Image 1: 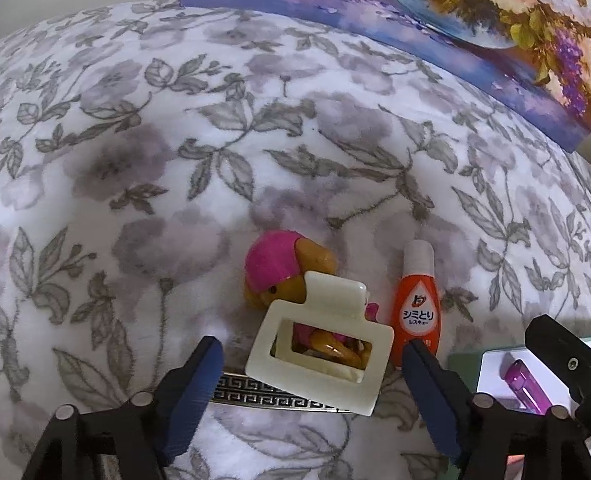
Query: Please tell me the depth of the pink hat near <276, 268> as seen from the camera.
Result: The pink hat near <276, 268> is at a depth of 0.124 m.
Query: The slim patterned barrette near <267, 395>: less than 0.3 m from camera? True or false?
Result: True.
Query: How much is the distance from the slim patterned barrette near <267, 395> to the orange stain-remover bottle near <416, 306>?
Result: The slim patterned barrette near <267, 395> and the orange stain-remover bottle near <416, 306> sit about 0.089 m from each other.
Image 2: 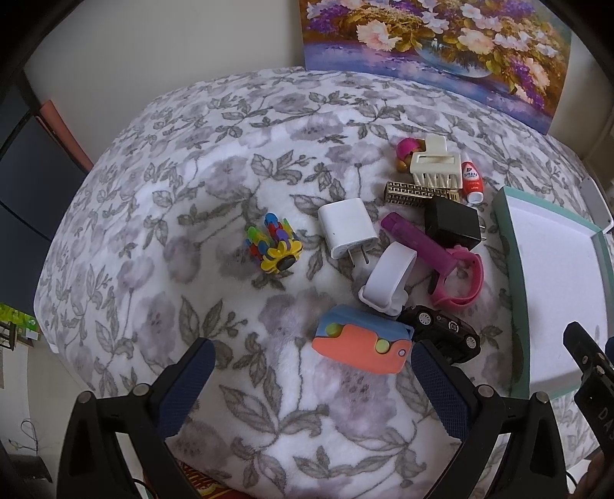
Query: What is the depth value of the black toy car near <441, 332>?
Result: Looking through the camera, the black toy car near <441, 332> is about 0.148 m away.
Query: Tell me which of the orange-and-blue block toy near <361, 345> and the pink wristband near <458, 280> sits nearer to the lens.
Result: Measured from the camera, the closer of the orange-and-blue block toy near <361, 345> and the pink wristband near <458, 280> is the orange-and-blue block toy.
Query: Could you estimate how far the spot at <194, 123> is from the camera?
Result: The spot at <194, 123> sits 0.334 m from the camera.
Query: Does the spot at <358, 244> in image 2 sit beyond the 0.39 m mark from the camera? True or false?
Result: False.
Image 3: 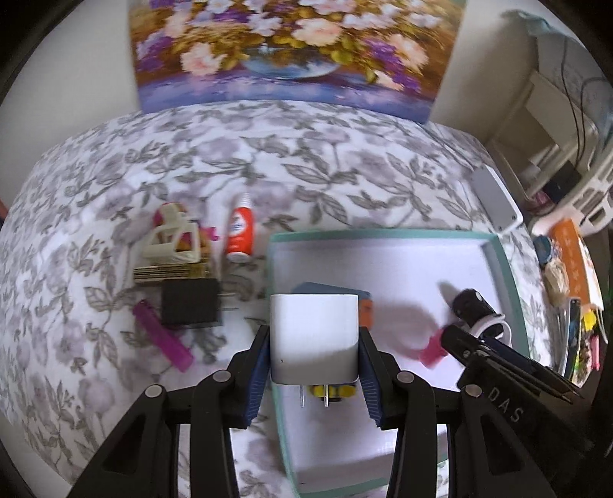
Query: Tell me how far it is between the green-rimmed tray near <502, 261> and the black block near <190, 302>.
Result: The vector from the green-rimmed tray near <502, 261> to the black block near <190, 302> has a length of 0.358 m.
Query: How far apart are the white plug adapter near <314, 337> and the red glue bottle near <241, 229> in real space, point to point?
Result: The estimated distance from the red glue bottle near <241, 229> to the white plug adapter near <314, 337> is 0.146 m.
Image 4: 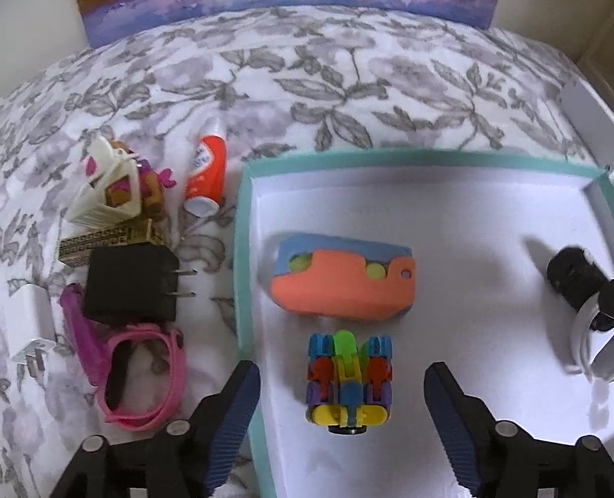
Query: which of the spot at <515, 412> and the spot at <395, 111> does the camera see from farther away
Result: Of the spot at <515, 412> and the spot at <395, 111>, the one sitting further away is the spot at <395, 111>.
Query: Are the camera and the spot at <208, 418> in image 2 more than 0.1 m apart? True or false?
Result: True.
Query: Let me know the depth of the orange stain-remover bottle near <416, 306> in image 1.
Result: From where the picture was taken, the orange stain-remover bottle near <416, 306> in image 1 is about 0.145 m away.
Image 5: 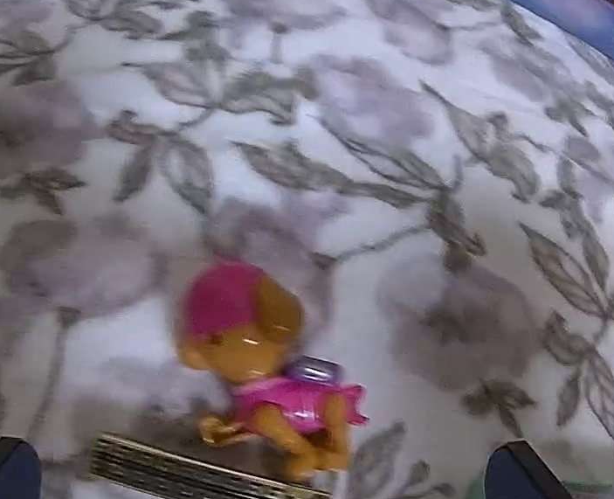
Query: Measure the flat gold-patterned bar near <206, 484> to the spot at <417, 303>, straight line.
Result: The distance of the flat gold-patterned bar near <206, 484> from the spot at <417, 303> is about 0.112 m.
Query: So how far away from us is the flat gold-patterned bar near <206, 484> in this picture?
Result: The camera depth at the flat gold-patterned bar near <206, 484> is 0.157 m.
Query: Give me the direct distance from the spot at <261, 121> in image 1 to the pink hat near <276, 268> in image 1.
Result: The distance of the spot at <261, 121> in image 1 from the pink hat near <276, 268> in image 1 is about 0.115 m.
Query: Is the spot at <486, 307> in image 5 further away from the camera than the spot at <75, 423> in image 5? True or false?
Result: True.
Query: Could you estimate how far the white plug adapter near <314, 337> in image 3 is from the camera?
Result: The camera is separated from the white plug adapter near <314, 337> in image 3 by 0.099 m.
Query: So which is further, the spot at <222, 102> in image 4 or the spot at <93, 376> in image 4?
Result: In terms of distance to the camera, between the spot at <222, 102> in image 4 and the spot at <93, 376> in image 4 the larger belongs to the spot at <222, 102> in image 4.
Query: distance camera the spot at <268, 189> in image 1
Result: In camera coordinates, the spot at <268, 189> in image 1 has a depth of 0.174 m.
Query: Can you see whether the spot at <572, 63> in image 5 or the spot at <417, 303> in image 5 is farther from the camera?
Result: Of the spot at <572, 63> in image 5 and the spot at <417, 303> in image 5, the more distant from the viewpoint is the spot at <572, 63> in image 5.
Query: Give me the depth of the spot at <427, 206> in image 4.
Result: The photo places the spot at <427, 206> in image 4 at a depth of 0.187 m.
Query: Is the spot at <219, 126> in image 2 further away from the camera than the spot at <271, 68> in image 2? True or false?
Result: False.
